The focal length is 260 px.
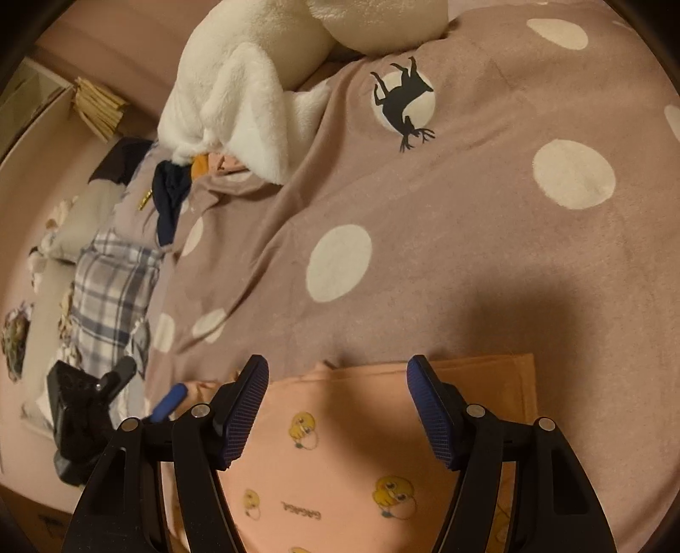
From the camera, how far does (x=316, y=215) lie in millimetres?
228

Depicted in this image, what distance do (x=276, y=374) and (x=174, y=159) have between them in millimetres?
446

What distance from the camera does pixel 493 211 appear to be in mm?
135

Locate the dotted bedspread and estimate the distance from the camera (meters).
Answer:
(425, 255), 0.155 meters

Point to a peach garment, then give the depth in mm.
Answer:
(340,447), 116 mm

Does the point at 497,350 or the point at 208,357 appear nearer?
the point at 497,350

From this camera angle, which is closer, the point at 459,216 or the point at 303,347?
the point at 459,216

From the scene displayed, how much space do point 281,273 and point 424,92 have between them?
20.9cm

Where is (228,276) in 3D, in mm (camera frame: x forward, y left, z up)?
(294, 133, 19)

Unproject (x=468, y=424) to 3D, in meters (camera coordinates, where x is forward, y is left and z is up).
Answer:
(0.068, -0.041, -0.042)

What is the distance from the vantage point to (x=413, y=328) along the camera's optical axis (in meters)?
0.143

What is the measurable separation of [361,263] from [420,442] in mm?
123

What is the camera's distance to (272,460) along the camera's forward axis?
0.464 ft

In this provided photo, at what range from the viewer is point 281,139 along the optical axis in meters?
0.222

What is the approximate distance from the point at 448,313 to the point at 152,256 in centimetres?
77.3

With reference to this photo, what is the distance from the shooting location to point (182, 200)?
16.09 inches

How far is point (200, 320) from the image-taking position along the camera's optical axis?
0.948 ft

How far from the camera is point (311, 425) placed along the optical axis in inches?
5.31

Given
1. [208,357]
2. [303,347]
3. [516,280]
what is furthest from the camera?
[208,357]
